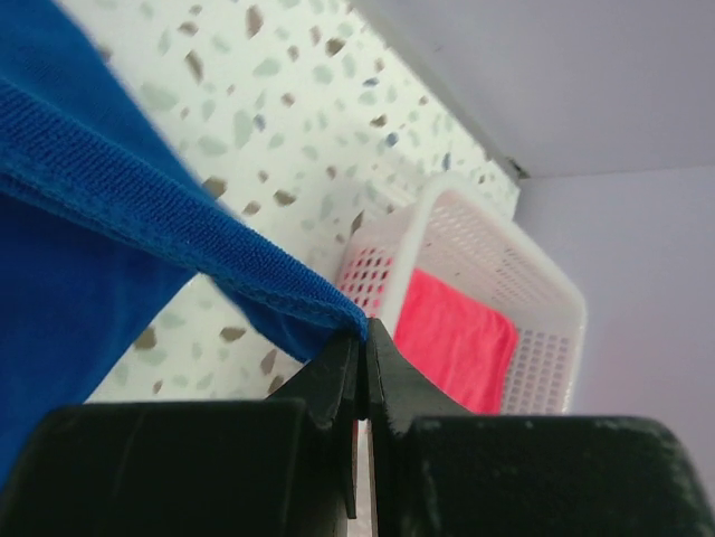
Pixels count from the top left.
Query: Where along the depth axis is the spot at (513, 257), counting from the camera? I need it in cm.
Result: 41.4 centimeters
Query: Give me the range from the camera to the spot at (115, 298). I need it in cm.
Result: 25.5 centimeters
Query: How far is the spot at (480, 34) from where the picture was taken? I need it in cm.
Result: 40.4 centimeters
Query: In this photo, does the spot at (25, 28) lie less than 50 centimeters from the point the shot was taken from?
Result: Yes
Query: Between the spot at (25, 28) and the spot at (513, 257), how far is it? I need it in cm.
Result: 37.9 centimeters
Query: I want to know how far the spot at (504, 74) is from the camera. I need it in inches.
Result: 17.6 inches
